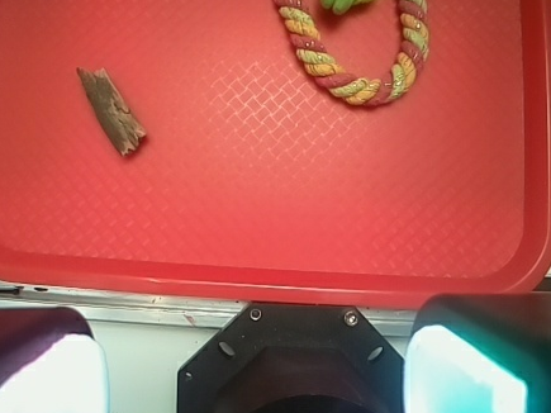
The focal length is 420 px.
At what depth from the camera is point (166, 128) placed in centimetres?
27.9

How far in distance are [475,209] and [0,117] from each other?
337mm

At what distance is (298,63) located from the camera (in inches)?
11.17

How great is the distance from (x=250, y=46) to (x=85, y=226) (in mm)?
168

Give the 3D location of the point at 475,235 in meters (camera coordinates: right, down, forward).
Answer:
(0.135, 0.019, 0.289)

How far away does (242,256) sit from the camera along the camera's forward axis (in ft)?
0.921

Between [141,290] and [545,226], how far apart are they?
0.268m

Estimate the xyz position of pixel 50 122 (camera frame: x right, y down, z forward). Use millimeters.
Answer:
(-157, -58, 275)

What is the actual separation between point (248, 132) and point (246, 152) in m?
0.014

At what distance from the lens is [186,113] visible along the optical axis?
280 millimetres

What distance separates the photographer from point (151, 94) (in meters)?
0.279

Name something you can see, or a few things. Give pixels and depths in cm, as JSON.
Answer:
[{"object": "tray", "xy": [234, 242], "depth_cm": 28.0}, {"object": "chip", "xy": [109, 110], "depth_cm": 26.0}]

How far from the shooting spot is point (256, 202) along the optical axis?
0.923 ft

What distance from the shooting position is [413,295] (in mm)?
274

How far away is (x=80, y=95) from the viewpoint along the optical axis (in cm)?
27.6
